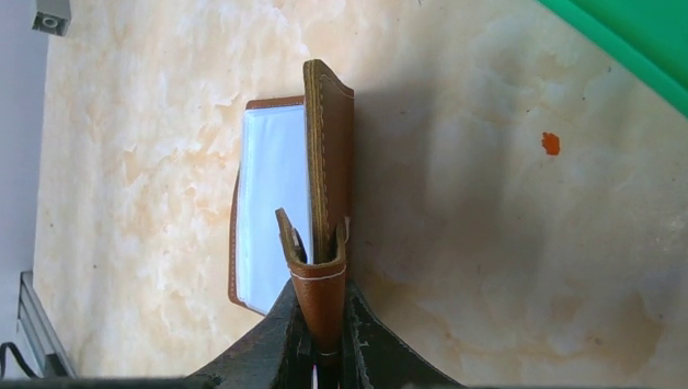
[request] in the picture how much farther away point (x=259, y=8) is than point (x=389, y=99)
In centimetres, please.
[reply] 6.6 cm.
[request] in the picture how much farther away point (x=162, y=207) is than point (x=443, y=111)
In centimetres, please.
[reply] 16.5 cm.
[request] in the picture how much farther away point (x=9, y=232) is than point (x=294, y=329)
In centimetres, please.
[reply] 55.4 cm.
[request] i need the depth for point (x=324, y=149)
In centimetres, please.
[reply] 11.5 cm.
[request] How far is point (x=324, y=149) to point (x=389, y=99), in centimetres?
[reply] 7.2 cm.
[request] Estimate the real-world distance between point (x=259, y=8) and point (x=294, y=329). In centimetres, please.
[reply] 19.3 cm.
